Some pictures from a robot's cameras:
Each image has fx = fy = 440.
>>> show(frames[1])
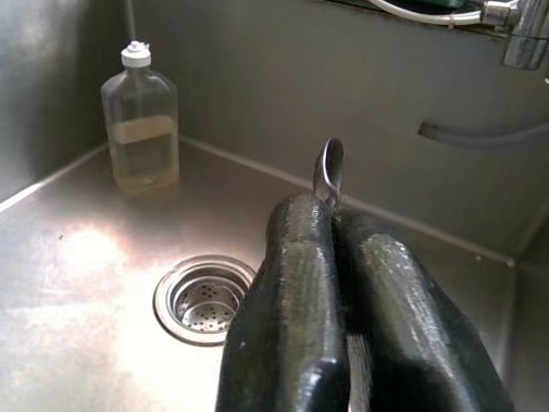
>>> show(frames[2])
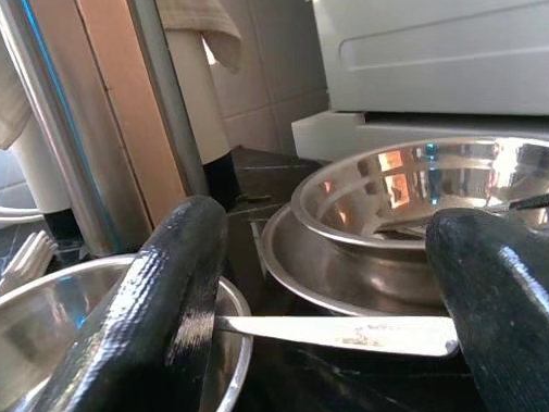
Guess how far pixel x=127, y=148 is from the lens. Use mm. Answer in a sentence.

From the lens, pixel x=127, y=148 is about 334 millimetres away.

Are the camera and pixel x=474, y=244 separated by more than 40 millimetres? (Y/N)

Y

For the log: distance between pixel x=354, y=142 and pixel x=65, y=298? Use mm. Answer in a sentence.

The estimated distance from pixel x=65, y=298 to pixel x=354, y=142 is 389 millimetres.

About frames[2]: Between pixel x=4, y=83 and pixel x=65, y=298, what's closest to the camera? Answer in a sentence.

Looking at pixel x=4, y=83 and pixel x=65, y=298, what sits nearer the lens is pixel x=65, y=298.

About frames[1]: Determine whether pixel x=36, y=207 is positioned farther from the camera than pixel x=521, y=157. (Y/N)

Y

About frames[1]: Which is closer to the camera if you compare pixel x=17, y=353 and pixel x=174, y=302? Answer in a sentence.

The nearer to the camera, of pixel x=17, y=353 and pixel x=174, y=302, is pixel x=17, y=353.

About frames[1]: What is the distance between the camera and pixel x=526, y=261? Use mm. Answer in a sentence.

The distance from the camera to pixel x=526, y=261 comes out to 425 millimetres.

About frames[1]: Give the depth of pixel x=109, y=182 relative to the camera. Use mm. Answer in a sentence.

Relative to the camera, pixel x=109, y=182 sits at a depth of 541 millimetres.

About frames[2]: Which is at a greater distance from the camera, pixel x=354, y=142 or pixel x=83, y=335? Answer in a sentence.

Comparing pixel x=83, y=335 and pixel x=354, y=142, the more distant object is pixel x=354, y=142.

